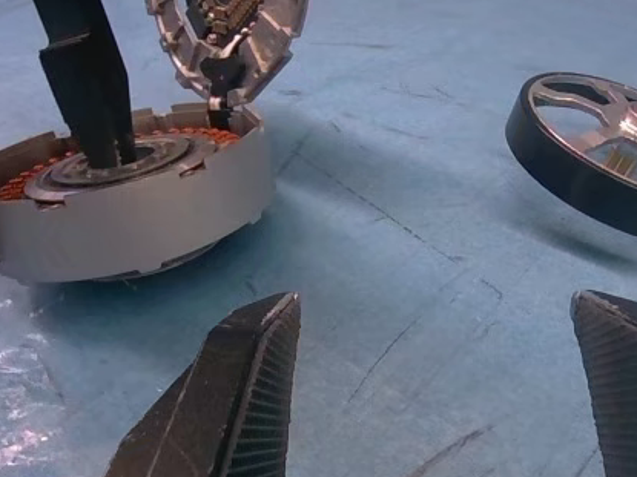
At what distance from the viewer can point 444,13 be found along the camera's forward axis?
1.207 ft

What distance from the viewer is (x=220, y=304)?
19.2 centimetres

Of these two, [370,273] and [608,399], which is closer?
[608,399]

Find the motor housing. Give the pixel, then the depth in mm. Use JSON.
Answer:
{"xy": [114, 203], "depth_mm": 166}

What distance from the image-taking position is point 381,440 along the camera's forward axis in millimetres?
149

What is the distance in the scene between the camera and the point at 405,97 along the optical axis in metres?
0.29

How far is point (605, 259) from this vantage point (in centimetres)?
18.9

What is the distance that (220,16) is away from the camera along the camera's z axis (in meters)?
0.21

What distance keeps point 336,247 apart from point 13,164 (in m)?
0.11

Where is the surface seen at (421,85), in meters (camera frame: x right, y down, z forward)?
(0.051, -0.076, 0.295)

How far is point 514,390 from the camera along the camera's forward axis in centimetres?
15.5

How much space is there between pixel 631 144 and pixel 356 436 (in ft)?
0.42

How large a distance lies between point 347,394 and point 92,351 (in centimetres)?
7.7

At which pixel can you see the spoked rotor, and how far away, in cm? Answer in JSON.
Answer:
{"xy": [631, 158], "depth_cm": 18.8}

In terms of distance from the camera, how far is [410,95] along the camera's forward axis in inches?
11.30

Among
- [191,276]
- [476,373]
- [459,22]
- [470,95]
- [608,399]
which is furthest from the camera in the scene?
[459,22]

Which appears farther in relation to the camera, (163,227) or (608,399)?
(163,227)

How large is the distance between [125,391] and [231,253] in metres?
0.06

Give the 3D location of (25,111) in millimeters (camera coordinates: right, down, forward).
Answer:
(-143, -62, 306)
